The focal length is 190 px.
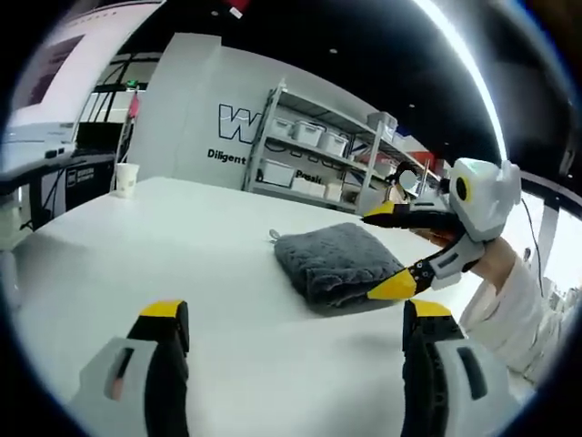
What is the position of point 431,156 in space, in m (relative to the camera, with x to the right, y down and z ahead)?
(3.721, -1.690, 4.034)

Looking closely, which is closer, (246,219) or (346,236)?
(346,236)

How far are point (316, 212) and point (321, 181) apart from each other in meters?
2.183

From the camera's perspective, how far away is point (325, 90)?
2.558 m

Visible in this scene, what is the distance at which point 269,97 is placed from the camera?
2.265 m

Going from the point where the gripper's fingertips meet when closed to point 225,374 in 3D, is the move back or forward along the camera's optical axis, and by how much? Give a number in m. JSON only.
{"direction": "back", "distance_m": 0.028}

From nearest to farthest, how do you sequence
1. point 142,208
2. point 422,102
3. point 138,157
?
point 142,208
point 138,157
point 422,102

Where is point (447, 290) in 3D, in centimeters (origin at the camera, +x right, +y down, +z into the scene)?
(36.6, 17.2, 32.4)

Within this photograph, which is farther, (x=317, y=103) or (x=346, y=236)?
(x=317, y=103)

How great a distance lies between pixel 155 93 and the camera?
1604 millimetres

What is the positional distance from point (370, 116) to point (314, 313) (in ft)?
11.071

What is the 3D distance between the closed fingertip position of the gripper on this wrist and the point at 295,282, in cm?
13.6

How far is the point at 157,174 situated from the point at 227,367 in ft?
8.848

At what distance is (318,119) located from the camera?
8.673ft

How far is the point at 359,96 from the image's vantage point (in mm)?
2754

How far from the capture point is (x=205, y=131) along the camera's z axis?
2.149 metres

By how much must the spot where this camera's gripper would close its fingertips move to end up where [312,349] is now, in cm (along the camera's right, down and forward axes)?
(1.9, 6.8, 2.0)

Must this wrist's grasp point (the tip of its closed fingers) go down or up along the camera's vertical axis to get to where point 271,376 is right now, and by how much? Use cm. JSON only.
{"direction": "down", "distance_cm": 6.7}

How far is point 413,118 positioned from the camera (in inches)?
112.63

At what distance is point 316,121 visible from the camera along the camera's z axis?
2639 mm

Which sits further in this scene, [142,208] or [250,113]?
[250,113]

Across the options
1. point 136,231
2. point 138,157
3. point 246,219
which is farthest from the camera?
point 138,157

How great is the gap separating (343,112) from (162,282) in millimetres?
3330

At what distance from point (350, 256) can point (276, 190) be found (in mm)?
1981

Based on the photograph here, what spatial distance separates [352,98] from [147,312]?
360.7 cm

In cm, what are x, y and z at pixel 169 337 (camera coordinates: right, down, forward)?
(-5.8, 5.5, 6.2)

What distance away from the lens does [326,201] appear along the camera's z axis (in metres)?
2.441
